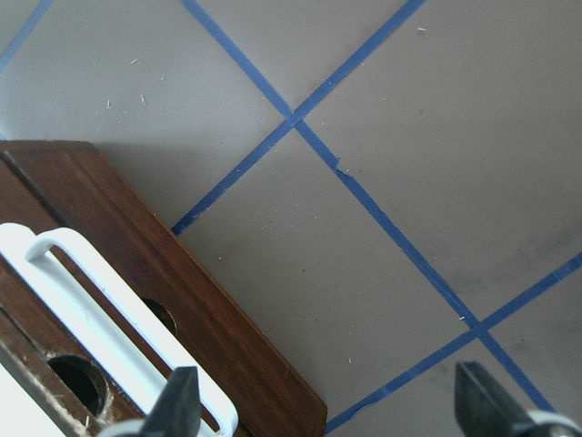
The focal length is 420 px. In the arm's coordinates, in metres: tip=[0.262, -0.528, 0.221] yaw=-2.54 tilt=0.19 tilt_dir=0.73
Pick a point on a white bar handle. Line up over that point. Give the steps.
White bar handle: at (25, 249)
Going straight down, the gripper lands at: (355, 253)
Error right in the image ~ -0.183 m
Error up in the image ~ 0.034 m
Image right, in the arm's axes = (cos(yaw), sin(yaw)) = (cos(-2.54), sin(-2.54)) = (-0.824, -0.566)
Image up, in the arm's axes = (-sin(yaw), cos(yaw)) = (0.566, -0.824)
Move = error right * image right + error up * image up = -0.183 * (-0.824, -0.566) + 0.034 * (0.566, -0.824) = (0.170, 0.076) m
Goal = tip + move = (0.262, -0.528) + (0.170, 0.076) = (0.432, -0.452) m
Distance to move = sqrt(0.170**2 + 0.076**2) = 0.186 m
Lined up before the move (within 0.02 m)? 0.186 >= 0.02, so no
